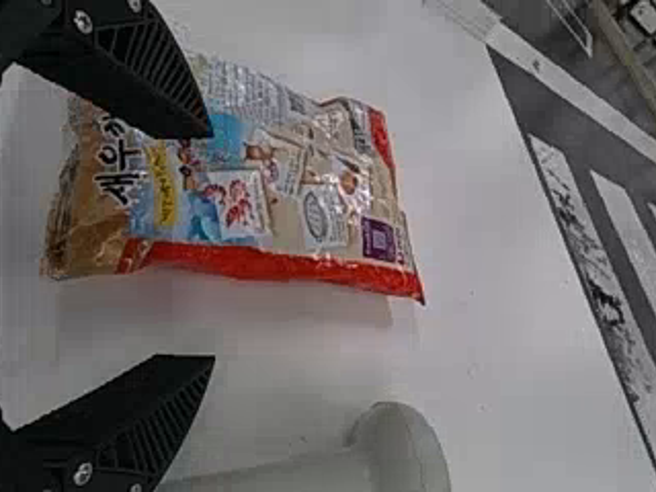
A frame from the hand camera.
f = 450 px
1. The point at (x=300, y=253) or the point at (x=68, y=339): which one is nearer the camera?
That's the point at (x=68, y=339).
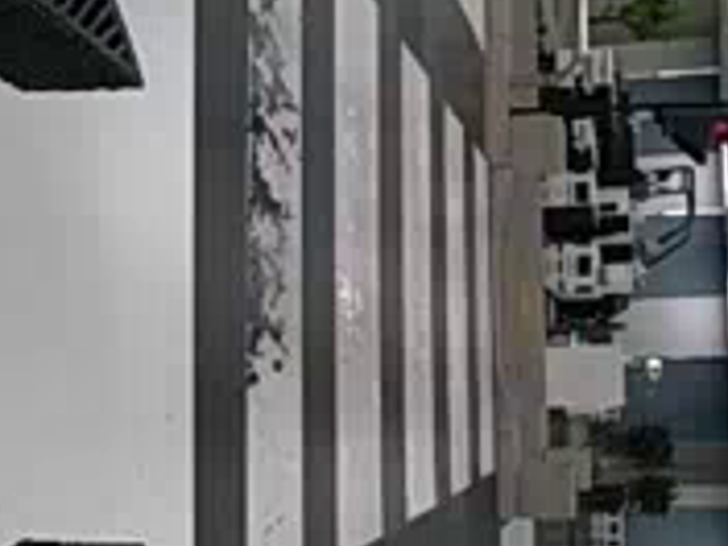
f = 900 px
2. The point at (x=295, y=229) or the point at (x=502, y=254): which one is nearer the camera?
That's the point at (x=295, y=229).
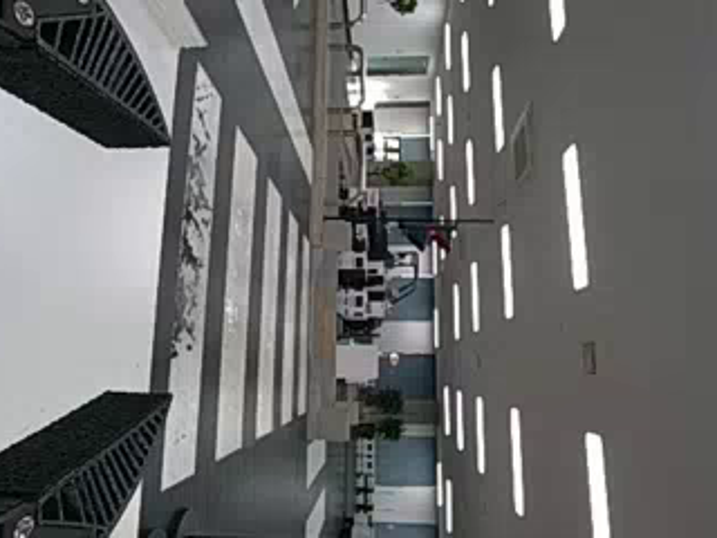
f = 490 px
3. The point at (x=319, y=409) or the point at (x=635, y=456): which one is nearer the camera?
That's the point at (x=635, y=456).
